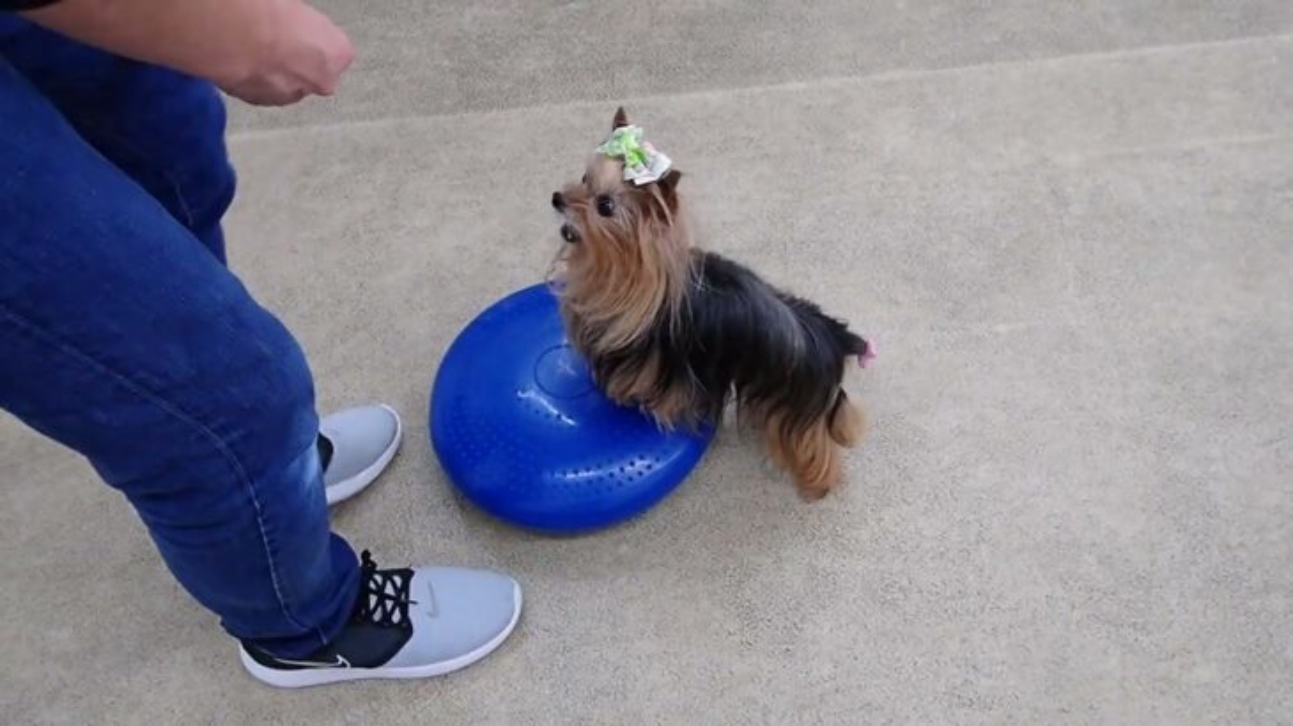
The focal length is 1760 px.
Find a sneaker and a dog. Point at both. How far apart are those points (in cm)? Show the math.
Sneaker: pixel (404, 629), depth ≈ 176.6 cm
Dog: pixel (695, 317), depth ≈ 173.7 cm
Offset across the image ≈ 42.6 cm
Depth offset = 176.6 - 173.7 = 2.9 cm
Total distance = √(offset across the image² + depth offset²) = √(42.6² + 2.9²) = 42.7 cm
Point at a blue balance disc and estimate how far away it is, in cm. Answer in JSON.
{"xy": [544, 427], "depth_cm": 187.0}
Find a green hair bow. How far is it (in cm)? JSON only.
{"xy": [636, 154], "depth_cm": 161.0}
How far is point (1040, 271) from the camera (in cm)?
209.4
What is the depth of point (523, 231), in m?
2.20
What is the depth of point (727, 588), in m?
1.85
